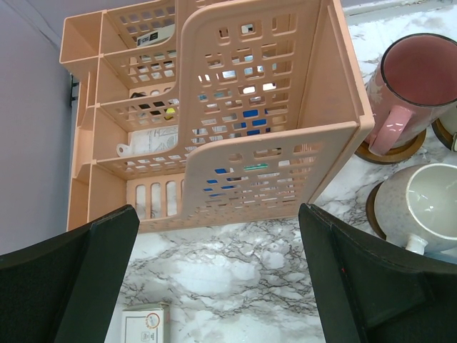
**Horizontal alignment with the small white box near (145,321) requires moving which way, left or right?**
The small white box near (145,321)? left.

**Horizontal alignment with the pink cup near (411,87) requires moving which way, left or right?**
The pink cup near (411,87)? right.

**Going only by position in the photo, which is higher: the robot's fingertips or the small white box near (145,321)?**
In the photo, the robot's fingertips appear higher than the small white box near (145,321).

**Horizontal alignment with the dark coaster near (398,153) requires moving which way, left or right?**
The dark coaster near (398,153)? right.

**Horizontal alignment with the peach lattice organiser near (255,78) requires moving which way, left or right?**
The peach lattice organiser near (255,78)? right.

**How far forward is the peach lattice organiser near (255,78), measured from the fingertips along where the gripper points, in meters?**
Around 0.111 meters forward.

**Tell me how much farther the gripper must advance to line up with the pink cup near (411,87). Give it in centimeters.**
About 20.3 centimeters.

